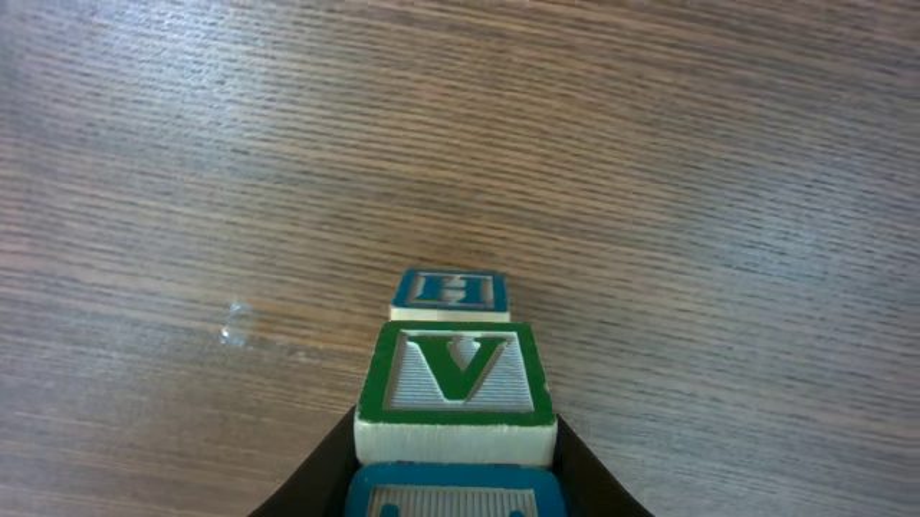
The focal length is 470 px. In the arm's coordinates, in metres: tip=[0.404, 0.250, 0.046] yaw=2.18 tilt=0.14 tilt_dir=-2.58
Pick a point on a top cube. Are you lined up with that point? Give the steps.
Top cube: pixel (442, 295)
Spot straight below the gripper: (454, 317)
Error right in the image ≈ -0.003 m
Error up in the image ≈ 0.019 m
Image right, in the arm's axes = (cos(yaw), sin(yaw)) = (cos(2.18), sin(2.18)) = (-0.572, 0.820)
Image up, in the arm's axes = (-sin(yaw), cos(yaw)) = (-0.820, -0.572)
Move = error right × image right + error up × image up = -0.003 × (-0.572, 0.820) + 0.019 × (-0.820, -0.572) = (-0.014, -0.013) m
Goal = tip + move = (0.404, 0.250) + (-0.014, -0.013) = (0.390, 0.237) m
Length of the move = √((-0.014)² + (-0.013)²) = 0.019 m
Lined up (within 0.02 m)? 0.019 < 0.02, so yes
